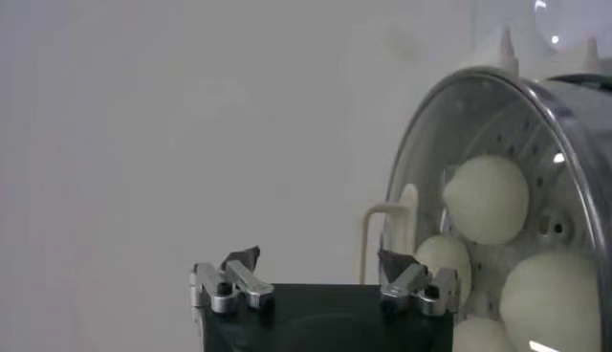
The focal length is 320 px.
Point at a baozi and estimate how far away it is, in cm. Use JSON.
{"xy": [488, 196], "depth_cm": 27.4}
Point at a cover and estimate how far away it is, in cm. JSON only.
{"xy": [478, 115], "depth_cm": 28.8}
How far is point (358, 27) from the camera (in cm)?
59.0
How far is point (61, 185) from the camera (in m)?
0.556
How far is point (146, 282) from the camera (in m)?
0.562
